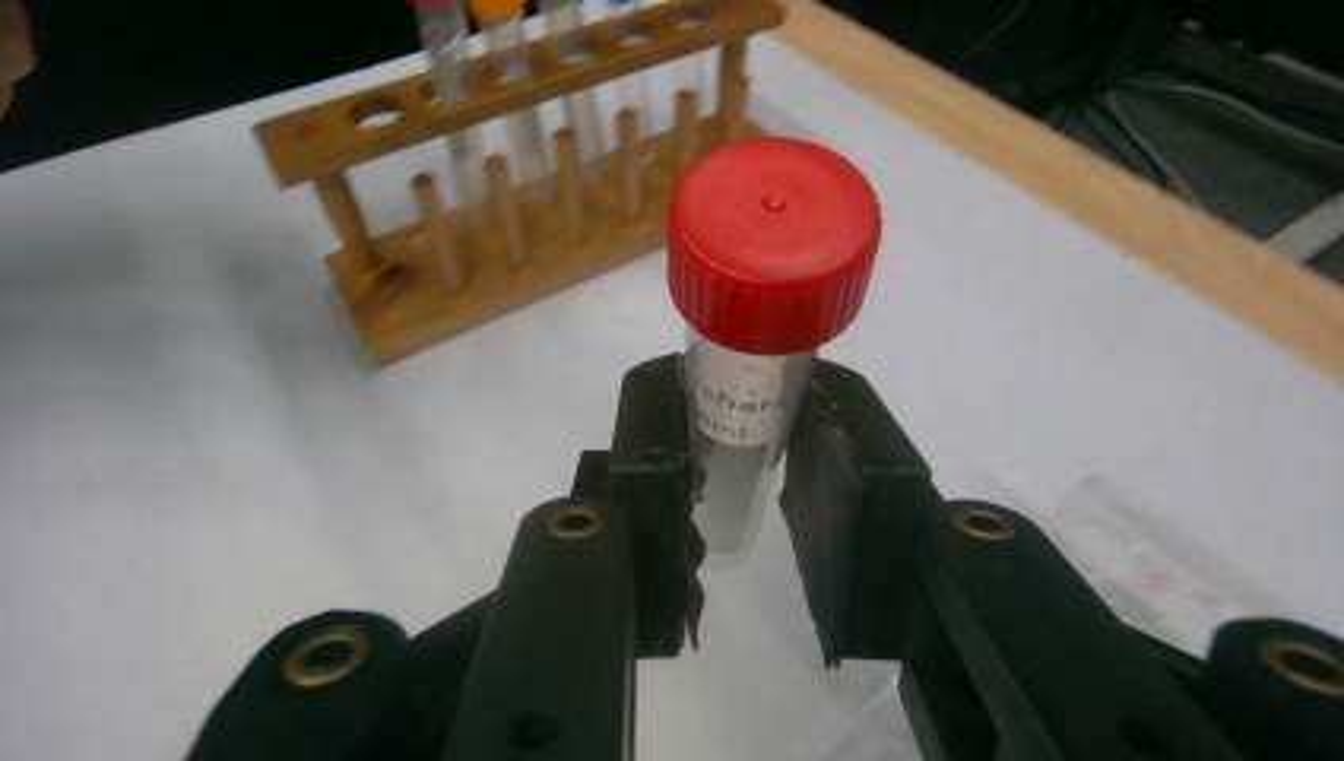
[request] If you guide a person facing the camera toward the wooden test-tube rack at pixel (432, 277) by clock directions, with 12 straight ahead, is it closer to 3 o'clock or 9 o'clock?
a) 9 o'clock b) 3 o'clock
[reply] b)
[request] Would the wooden test-tube rack at pixel (432, 277) get closer to the centre if the camera's view shifted right?
a) yes b) no
[reply] b)
